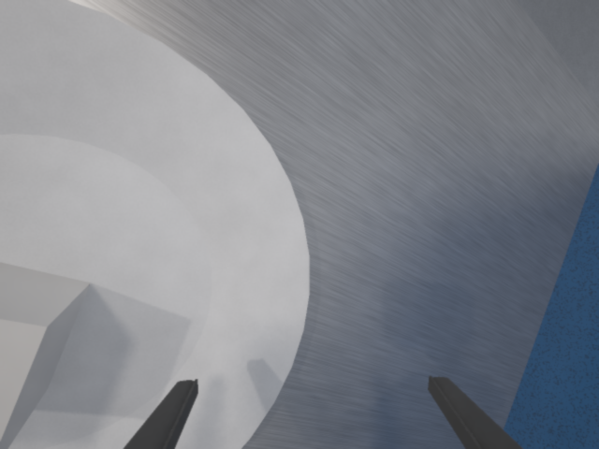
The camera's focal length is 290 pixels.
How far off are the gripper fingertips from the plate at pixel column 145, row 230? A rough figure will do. 11 cm
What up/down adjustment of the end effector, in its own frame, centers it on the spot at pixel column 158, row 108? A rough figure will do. 12 cm up
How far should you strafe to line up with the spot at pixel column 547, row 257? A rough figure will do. 26 cm to the right
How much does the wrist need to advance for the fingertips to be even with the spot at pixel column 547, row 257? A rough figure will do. 18 cm
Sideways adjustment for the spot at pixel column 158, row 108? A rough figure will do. 8 cm to the left
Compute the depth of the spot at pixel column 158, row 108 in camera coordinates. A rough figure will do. 15 cm
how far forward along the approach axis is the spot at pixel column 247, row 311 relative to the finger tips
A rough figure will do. 6 cm
